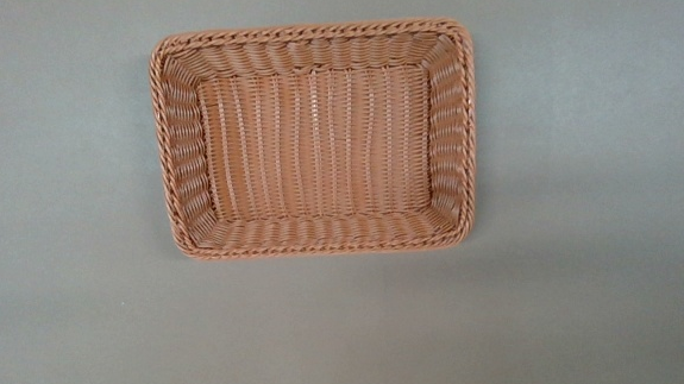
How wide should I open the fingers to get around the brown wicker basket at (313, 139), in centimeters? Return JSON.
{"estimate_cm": 24.4}
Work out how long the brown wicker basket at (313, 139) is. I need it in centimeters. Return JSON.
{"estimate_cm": 34.3}
